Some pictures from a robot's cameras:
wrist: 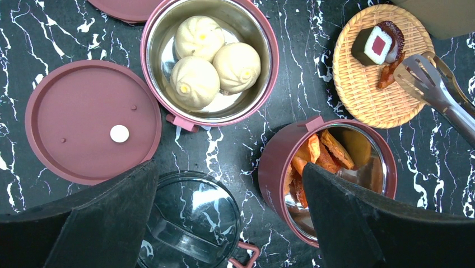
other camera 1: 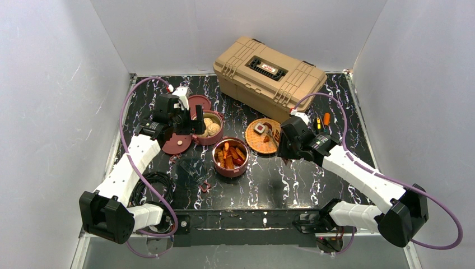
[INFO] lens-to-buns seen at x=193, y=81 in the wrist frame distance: 25.5 centimetres
